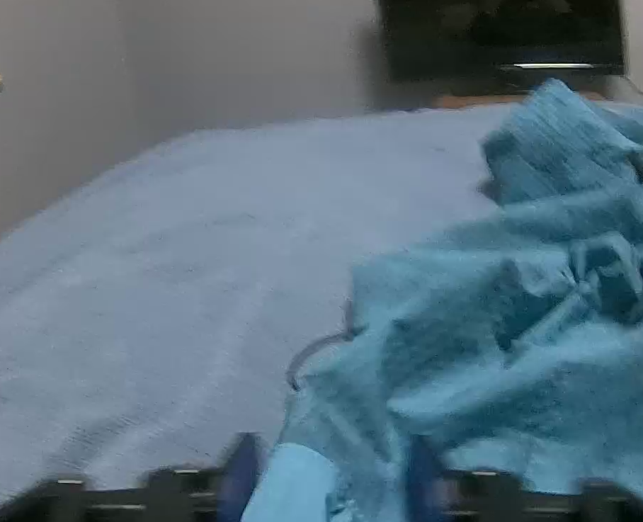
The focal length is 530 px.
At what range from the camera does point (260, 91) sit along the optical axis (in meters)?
2.15

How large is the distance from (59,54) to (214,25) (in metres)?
0.66

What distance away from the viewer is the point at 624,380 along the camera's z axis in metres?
0.17

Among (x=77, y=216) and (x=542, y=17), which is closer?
(x=77, y=216)

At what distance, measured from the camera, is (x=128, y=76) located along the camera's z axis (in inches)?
84.85

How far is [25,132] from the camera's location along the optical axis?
1692 mm

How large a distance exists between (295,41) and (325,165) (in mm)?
1569

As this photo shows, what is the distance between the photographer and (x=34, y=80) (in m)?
1.72

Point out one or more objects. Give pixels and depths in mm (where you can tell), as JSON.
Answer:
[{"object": "blue bedspread", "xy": [106, 307], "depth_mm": 389}, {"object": "teal garment", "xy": [637, 343]}]

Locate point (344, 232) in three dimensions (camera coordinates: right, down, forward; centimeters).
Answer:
(1.9, -2.4, 44.8)

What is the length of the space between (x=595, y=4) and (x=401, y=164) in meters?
1.43

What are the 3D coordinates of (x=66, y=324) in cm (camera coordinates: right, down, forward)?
(-19.6, 4.4, 37.4)

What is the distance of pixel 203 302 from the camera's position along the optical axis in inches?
14.58

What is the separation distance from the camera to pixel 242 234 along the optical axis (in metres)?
0.48

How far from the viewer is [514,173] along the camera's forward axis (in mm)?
468

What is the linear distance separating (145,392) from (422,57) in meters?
1.77

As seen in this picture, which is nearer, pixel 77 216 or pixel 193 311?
pixel 193 311

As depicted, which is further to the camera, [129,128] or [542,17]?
[129,128]
